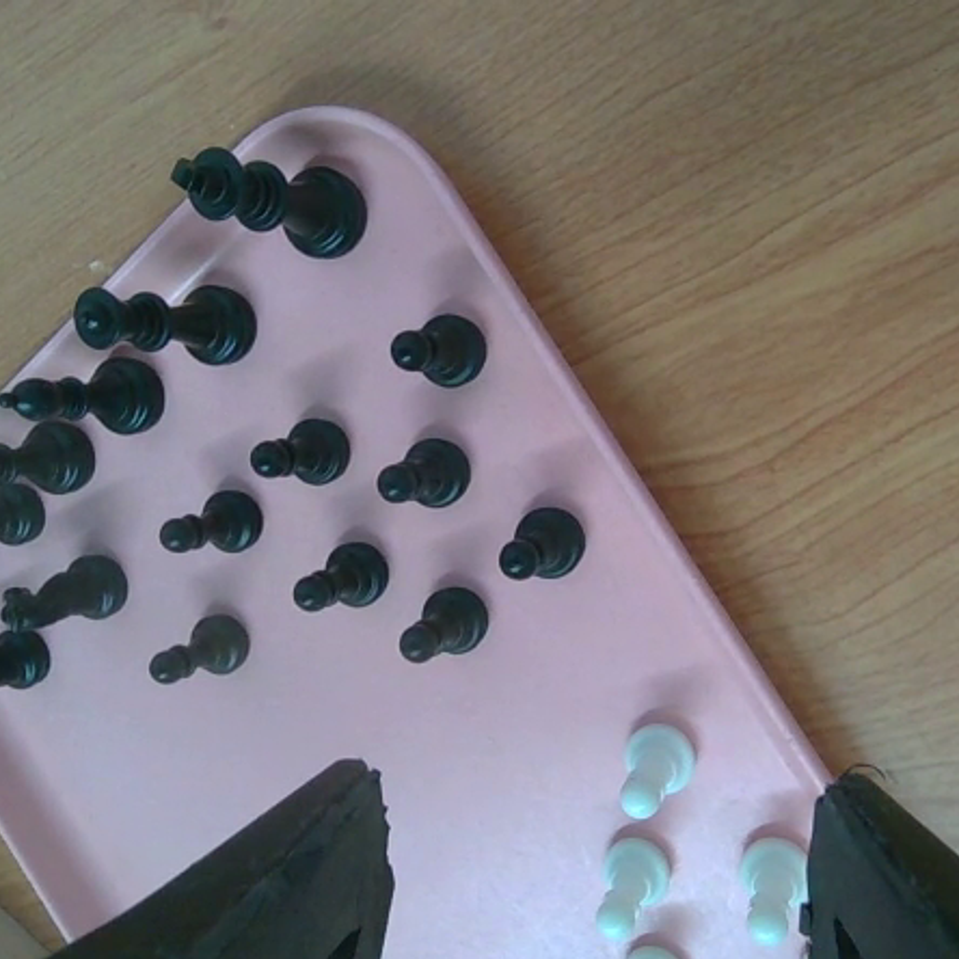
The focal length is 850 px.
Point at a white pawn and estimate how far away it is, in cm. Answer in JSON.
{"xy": [662, 757], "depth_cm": 18.4}
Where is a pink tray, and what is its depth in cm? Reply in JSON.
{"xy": [113, 776], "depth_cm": 24.4}
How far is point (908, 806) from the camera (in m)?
0.179
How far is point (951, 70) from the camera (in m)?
0.153
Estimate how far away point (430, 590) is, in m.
0.201
